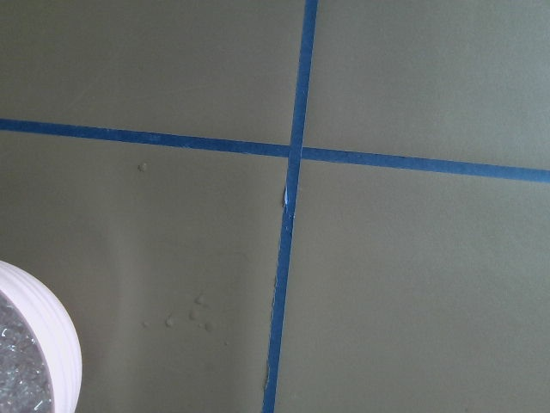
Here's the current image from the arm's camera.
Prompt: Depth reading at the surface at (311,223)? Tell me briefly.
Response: I'd say 33.6 cm.

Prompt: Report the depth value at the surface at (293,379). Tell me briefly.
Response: It's roughly 34.2 cm from the lens.

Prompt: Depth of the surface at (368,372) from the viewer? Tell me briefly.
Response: It's 33.8 cm away.

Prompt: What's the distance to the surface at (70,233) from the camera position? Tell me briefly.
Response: Roughly 34.7 cm from the viewpoint.

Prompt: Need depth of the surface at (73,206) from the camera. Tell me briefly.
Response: Somewhere near 34.6 cm.

